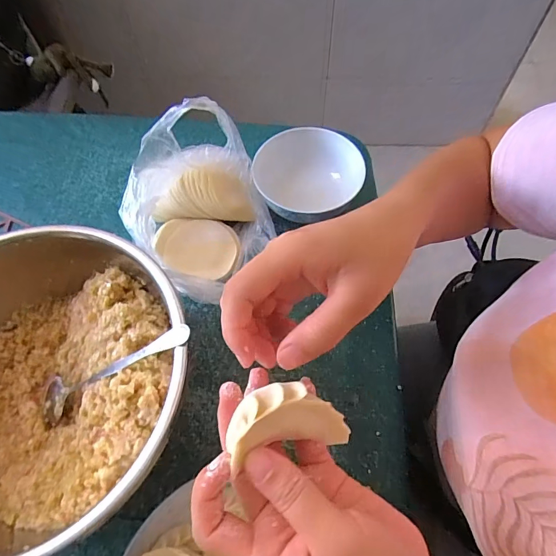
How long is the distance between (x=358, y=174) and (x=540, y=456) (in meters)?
0.314

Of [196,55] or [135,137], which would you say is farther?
[196,55]

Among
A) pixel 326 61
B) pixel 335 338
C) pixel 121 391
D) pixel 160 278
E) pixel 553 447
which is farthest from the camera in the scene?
pixel 326 61

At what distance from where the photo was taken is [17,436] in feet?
1.155

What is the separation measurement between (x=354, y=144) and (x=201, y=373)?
307 mm

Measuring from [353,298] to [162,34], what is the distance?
54.19 inches

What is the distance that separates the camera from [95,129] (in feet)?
1.832

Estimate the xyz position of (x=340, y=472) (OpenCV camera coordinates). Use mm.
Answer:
(36, 111, 226)

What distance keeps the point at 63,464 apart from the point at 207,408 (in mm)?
125

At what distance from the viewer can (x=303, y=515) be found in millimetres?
176

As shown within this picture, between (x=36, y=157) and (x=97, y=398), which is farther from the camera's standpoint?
(x=36, y=157)

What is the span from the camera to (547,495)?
0.218 meters

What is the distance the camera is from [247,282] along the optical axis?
0.673 feet

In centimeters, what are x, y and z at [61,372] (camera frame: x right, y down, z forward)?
(-20.3, 8.9, 37.2)

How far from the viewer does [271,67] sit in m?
1.380

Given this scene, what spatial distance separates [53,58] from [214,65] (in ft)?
1.952

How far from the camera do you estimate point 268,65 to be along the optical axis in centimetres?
137.8

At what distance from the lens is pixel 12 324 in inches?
15.71

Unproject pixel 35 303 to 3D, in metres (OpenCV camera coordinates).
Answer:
(-0.249, 0.027, 0.407)

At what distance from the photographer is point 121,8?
1151mm

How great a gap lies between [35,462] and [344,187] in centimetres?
40.3

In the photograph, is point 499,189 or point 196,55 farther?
point 196,55

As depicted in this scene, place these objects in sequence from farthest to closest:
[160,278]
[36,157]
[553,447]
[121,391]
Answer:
[36,157]
[160,278]
[121,391]
[553,447]
